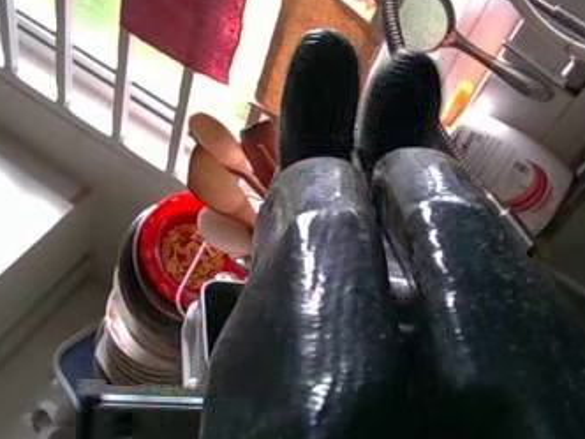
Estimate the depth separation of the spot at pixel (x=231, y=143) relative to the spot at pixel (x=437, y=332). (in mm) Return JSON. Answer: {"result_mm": 705}
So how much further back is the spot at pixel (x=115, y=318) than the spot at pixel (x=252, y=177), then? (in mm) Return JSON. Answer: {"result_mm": 283}
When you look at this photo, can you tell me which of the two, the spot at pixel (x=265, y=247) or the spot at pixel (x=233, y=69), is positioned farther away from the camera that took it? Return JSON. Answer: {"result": "spot at pixel (x=233, y=69)"}
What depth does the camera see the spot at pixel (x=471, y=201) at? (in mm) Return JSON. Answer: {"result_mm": 73}
